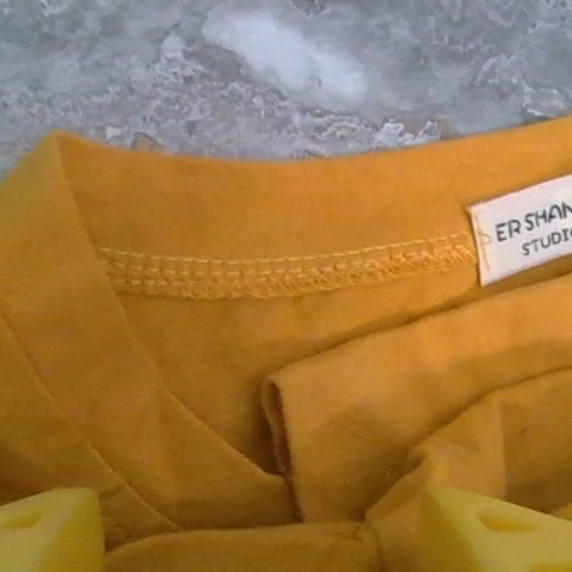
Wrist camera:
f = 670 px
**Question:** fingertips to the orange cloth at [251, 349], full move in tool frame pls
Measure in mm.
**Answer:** Left by 1 millimetre / up by 11 millimetres / forward by 29 millimetres

